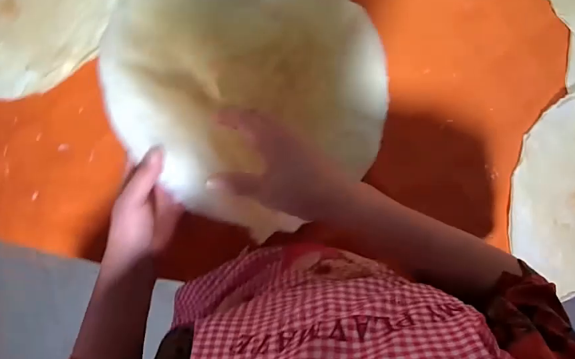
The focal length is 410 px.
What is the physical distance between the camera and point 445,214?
1.911 feet

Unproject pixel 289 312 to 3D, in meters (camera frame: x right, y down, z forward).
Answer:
(0.003, 0.106, 0.316)

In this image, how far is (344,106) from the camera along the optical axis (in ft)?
1.781

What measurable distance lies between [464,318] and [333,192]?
158 millimetres

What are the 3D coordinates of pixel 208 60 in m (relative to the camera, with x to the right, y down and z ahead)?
(-0.100, -0.153, 0.506)

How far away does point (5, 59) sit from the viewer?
0.480 metres

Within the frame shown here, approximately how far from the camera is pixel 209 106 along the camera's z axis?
1.555 feet

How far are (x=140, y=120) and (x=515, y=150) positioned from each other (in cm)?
55.6

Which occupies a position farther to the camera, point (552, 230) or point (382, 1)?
point (552, 230)

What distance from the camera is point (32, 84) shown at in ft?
1.604

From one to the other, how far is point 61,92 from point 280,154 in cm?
35.7

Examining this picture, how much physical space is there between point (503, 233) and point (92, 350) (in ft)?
1.988

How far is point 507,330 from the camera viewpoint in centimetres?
24.5

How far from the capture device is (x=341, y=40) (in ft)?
1.737

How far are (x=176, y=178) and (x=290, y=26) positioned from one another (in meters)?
0.266

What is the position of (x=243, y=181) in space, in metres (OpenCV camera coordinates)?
(-0.037, 0.002, 0.345)

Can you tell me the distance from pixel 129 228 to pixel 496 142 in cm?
53.7

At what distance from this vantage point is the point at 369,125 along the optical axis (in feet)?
1.809

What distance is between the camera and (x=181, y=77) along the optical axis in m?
0.459
